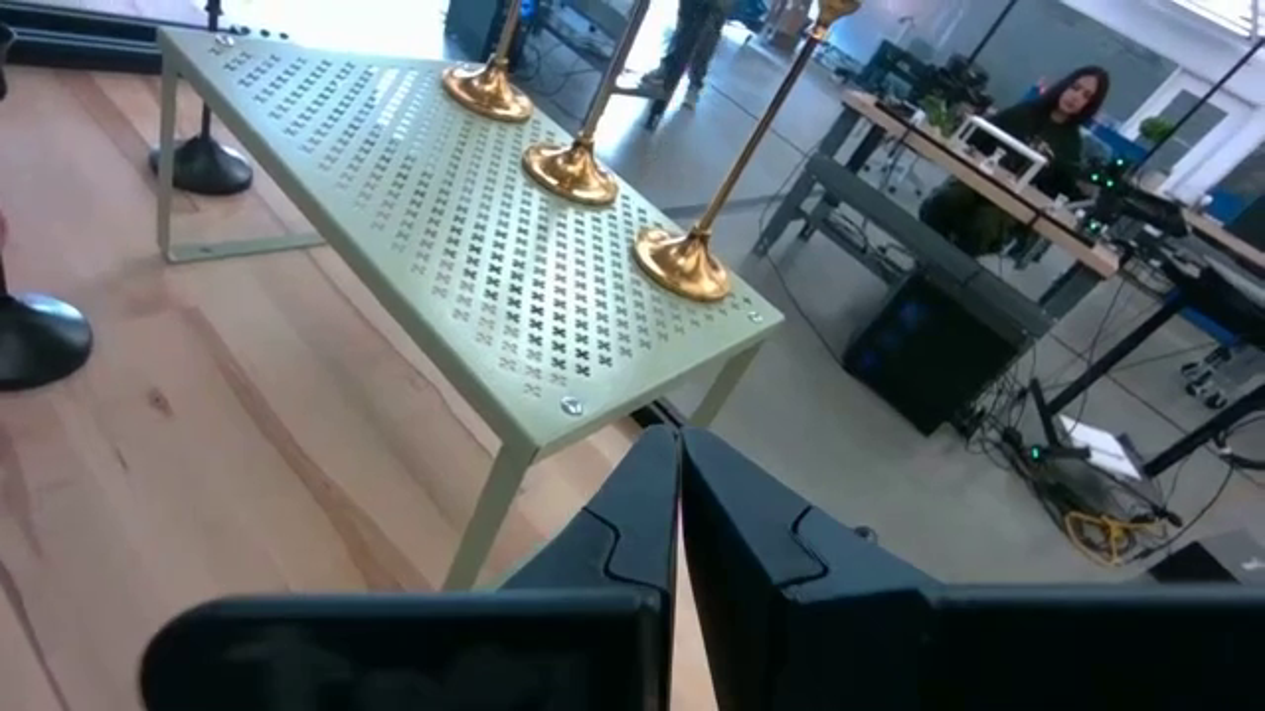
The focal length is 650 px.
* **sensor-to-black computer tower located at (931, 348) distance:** 242.0 centimetres
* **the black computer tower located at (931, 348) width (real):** 47.8 centimetres
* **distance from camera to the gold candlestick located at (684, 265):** 38.1 centimetres
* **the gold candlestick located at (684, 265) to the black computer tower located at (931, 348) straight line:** 232.0 centimetres
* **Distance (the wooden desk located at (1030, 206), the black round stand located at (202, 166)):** 264.2 centimetres
